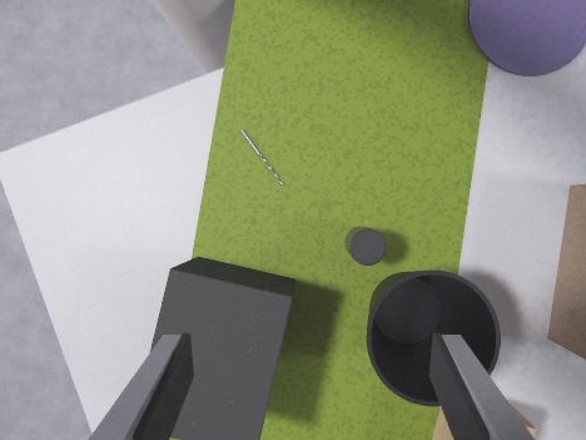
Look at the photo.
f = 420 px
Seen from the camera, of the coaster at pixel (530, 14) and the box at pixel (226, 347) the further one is the coaster.
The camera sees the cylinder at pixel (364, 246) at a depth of 29.9 centimeters.
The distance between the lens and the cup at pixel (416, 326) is 33.8 centimeters.
